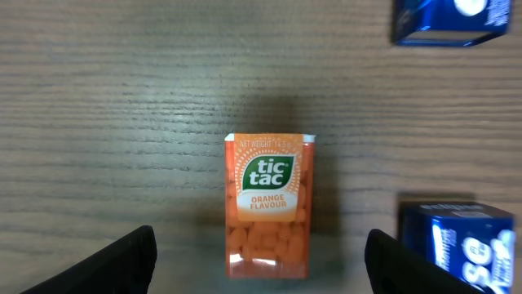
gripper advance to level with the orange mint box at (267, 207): 0.7 centimeters
